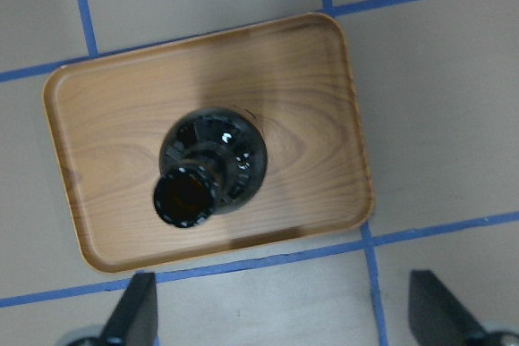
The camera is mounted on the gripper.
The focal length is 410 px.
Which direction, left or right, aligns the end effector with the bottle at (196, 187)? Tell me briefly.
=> Should be left.
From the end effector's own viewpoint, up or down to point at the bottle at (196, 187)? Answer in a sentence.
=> Go up.
